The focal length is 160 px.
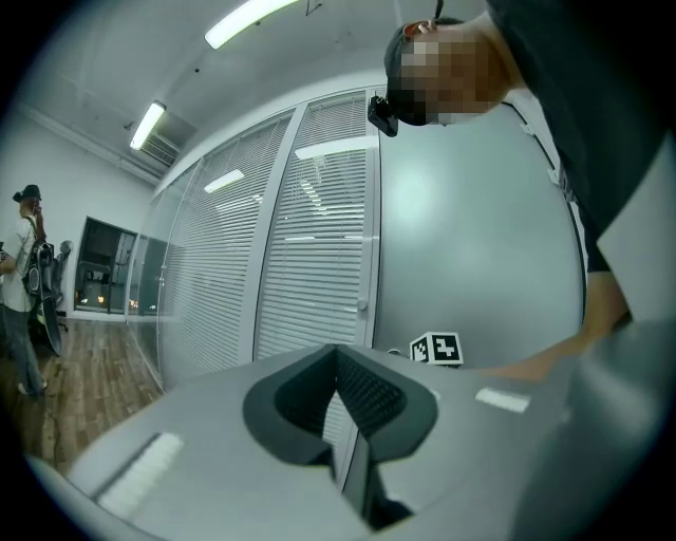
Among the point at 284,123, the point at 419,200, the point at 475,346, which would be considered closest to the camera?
the point at 475,346

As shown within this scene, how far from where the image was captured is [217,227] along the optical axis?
0.737 meters

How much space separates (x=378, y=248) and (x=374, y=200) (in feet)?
0.569

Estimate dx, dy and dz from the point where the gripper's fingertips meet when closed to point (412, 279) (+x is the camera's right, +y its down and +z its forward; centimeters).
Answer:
(20.8, -2.1, 32.6)

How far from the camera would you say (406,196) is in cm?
48.3

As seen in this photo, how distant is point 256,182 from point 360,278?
2.360 feet

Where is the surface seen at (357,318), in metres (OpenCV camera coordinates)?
(0.058, 0.148, 0.455)

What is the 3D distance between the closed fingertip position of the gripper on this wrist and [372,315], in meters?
0.357

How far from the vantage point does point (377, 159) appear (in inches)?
21.01

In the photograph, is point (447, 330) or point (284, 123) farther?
point (284, 123)

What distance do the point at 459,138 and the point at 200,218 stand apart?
4.816ft

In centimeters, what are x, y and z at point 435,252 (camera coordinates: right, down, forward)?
(28.9, -4.9, 42.8)

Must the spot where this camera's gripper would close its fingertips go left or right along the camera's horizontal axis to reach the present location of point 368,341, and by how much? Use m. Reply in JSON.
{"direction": "right", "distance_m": 0.079}

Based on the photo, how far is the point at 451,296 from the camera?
0.394 metres

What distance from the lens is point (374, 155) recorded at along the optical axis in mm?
540

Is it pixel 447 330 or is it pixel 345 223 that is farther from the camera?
pixel 345 223

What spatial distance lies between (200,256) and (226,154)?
2.737 ft

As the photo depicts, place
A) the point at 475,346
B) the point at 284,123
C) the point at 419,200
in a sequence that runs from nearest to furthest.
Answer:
the point at 475,346 < the point at 419,200 < the point at 284,123

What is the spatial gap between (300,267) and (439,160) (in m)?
0.651

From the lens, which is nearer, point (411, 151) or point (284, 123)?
point (411, 151)

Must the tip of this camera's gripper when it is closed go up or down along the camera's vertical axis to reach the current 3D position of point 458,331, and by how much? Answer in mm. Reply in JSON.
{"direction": "down", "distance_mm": 124}

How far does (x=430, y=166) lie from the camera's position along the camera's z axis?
0.473 metres

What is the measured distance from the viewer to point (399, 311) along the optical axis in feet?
1.416

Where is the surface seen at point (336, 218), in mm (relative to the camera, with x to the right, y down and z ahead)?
(-5, -174, 537)

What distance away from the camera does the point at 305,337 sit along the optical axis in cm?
48.8

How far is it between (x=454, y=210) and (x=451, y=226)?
59 millimetres

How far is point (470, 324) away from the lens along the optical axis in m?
0.362
